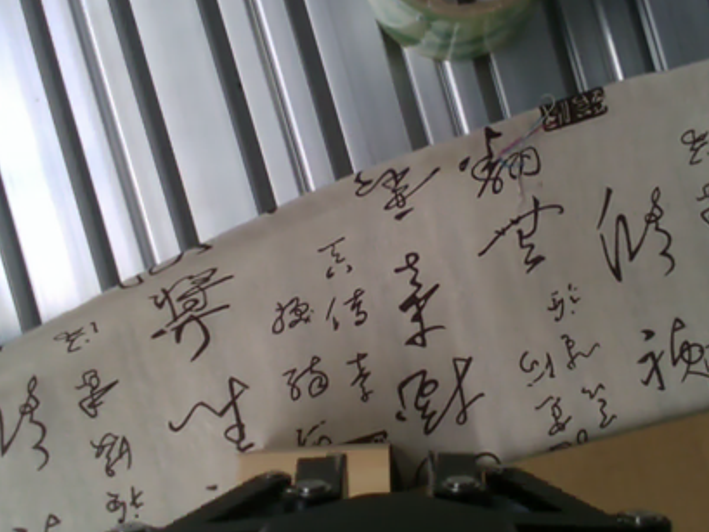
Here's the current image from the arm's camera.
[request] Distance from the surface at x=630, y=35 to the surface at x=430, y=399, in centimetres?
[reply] Around 20.2 cm.
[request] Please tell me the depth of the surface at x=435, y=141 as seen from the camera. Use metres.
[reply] Around 0.377 m.
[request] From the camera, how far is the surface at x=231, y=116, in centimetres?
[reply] Around 37.8 cm.
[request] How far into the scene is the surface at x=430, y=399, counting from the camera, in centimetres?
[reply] Around 37.3 cm.
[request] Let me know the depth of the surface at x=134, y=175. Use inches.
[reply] Around 14.9 in.
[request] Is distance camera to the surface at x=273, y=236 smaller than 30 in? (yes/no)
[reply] Yes.
